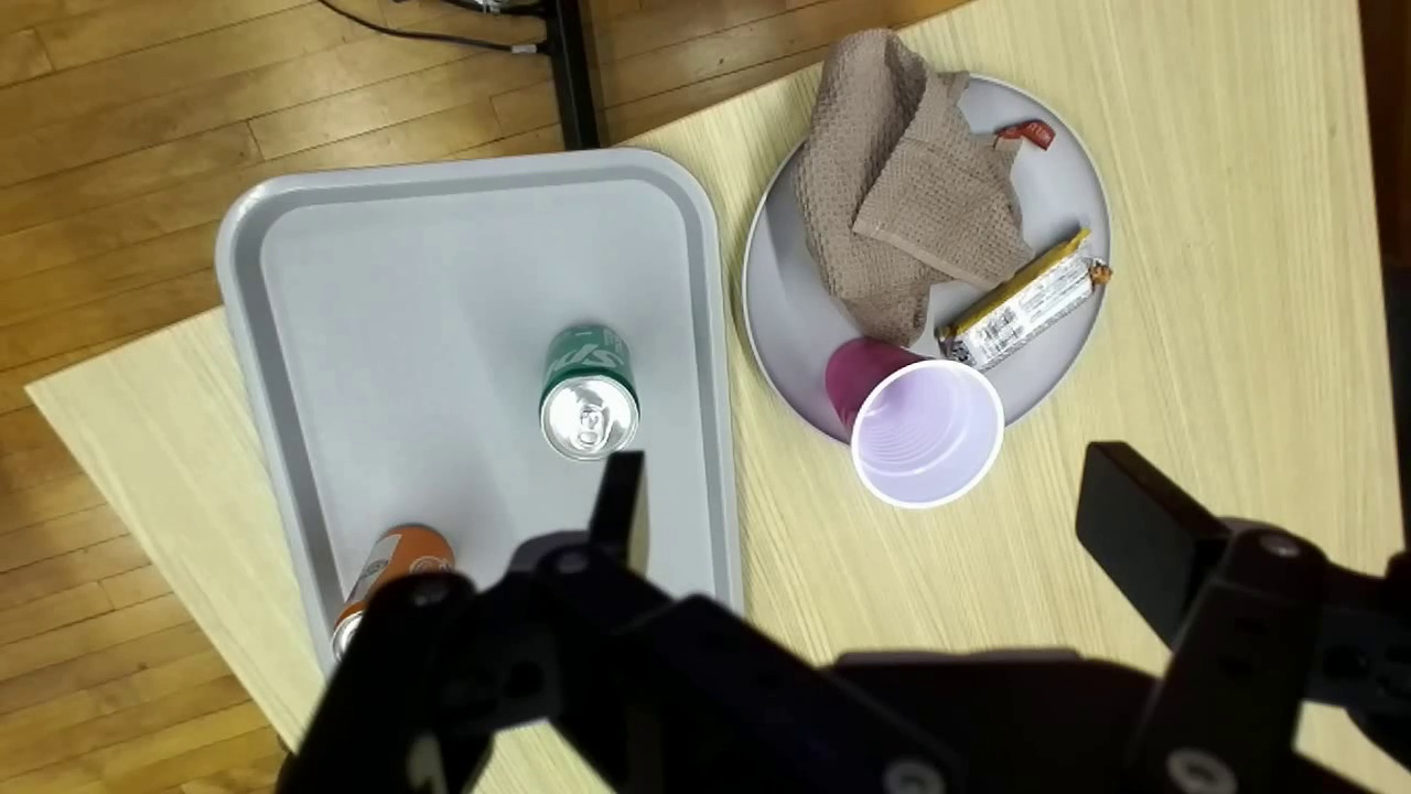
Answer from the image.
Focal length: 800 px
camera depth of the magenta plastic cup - 54.0 cm
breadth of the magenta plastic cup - 10.1 cm
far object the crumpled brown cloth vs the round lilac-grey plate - the round lilac-grey plate
